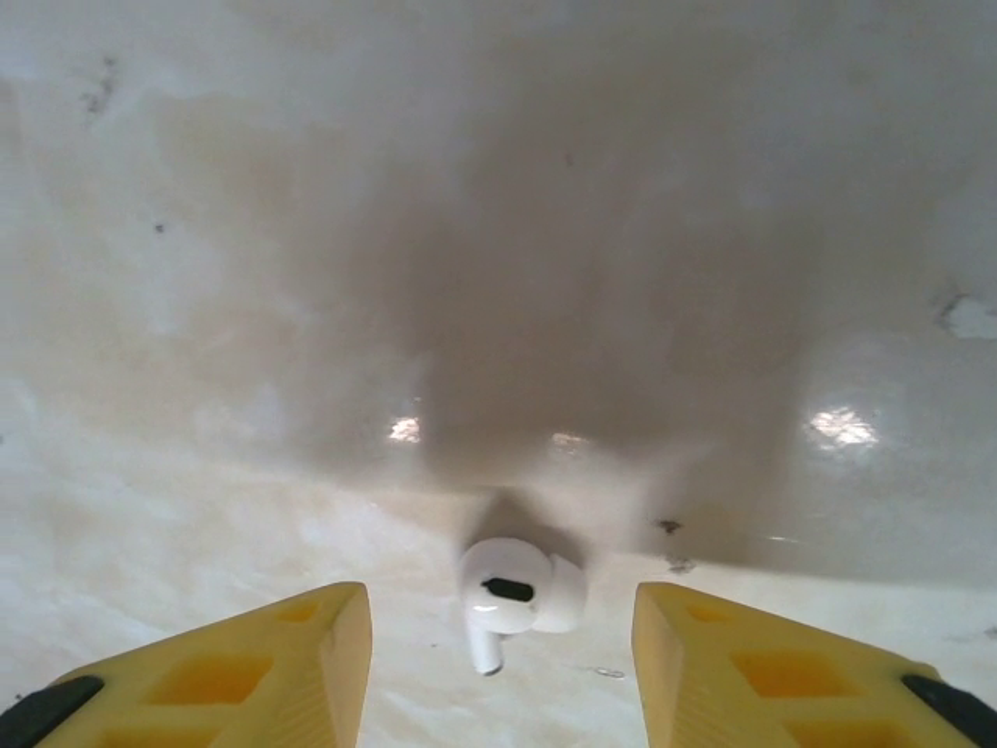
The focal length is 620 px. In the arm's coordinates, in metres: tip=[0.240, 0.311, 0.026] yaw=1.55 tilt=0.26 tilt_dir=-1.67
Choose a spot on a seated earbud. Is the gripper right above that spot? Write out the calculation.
Seated earbud: at (517, 588)
Where the gripper would land: (513, 581)
Gap right in the picture ≈ 0.001 m
Gap up in the picture ≈ -0.001 m
Picture right, in the arm's axes = (cos(yaw), sin(yaw)) = (cos(1.55), sin(1.55)) = (0.021, 1.000)
Picture up, in the arm's axes = (-sin(yaw), cos(yaw)) = (-1.000, 0.021)
Move = gap right × picture right + gap up × picture up = 0.001 × (0.021, 1.000) + (-0.001) × (-1.000, 0.021) = (0.001, 0.001) m
Goal = tip + move = (0.240, 0.311) + (0.001, 0.001) = (0.241, 0.312) m
Length of the move = √(0.001² + 0.001²) = 0.001 m
Lined up (within 0.02 m)? 0.001 < 0.02, so yes
